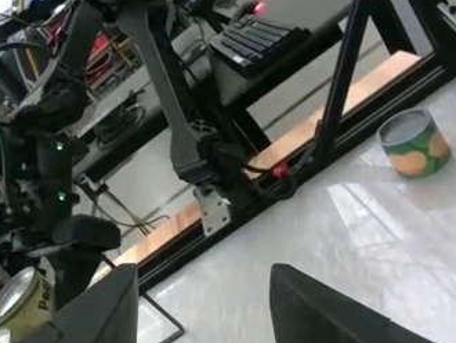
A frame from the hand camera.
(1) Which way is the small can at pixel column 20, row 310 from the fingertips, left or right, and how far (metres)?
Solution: left by 0.144 m
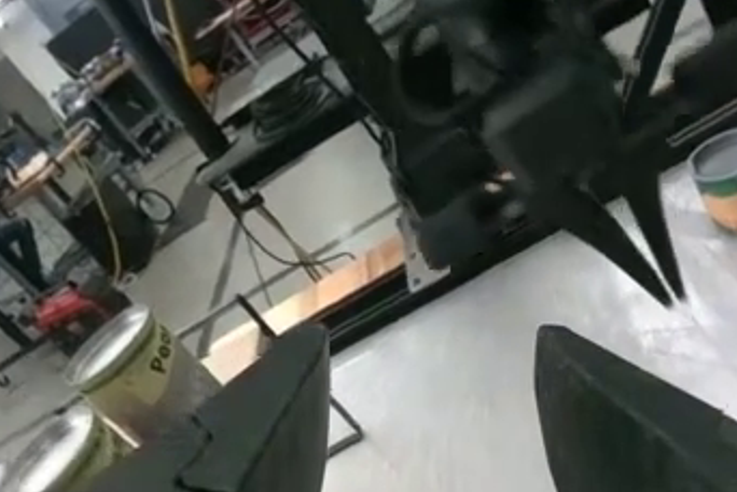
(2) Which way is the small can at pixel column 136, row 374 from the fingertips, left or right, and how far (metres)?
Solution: left by 0.148 m
